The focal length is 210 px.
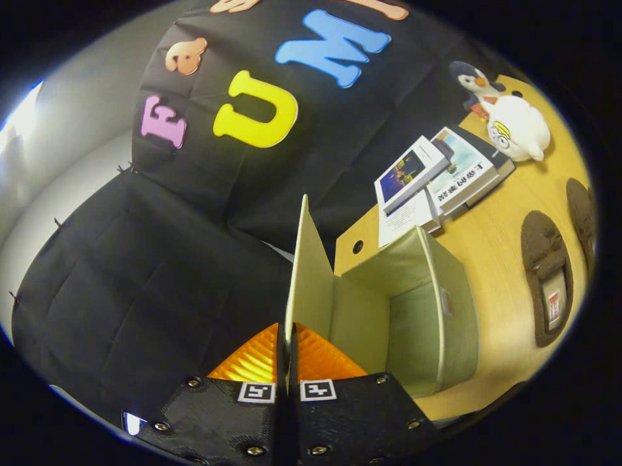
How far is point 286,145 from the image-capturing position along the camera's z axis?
73.5 centimetres

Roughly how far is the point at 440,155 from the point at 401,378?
538mm

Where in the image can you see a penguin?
(472, 81)

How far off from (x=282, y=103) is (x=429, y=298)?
0.781m

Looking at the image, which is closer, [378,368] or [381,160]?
[378,368]

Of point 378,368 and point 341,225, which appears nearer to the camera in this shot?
point 378,368

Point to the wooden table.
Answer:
[494,240]

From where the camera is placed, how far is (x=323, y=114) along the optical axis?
2.054 ft

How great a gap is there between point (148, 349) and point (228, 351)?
31.7 cm

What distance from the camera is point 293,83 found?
54.4cm

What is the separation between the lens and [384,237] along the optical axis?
1.695 feet

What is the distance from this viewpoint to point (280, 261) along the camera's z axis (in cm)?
106.7

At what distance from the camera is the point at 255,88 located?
0.566 meters

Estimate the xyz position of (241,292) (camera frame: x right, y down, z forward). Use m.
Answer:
(-0.296, 0.296, 0.846)

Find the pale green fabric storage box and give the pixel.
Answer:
[437, 311]

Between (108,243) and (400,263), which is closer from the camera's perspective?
(400,263)

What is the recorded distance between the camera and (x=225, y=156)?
0.792 meters

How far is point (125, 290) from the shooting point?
1.827ft

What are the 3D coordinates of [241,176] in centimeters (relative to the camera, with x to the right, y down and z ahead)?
(-29.7, -28.7, 86.1)

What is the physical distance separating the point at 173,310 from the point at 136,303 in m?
0.161
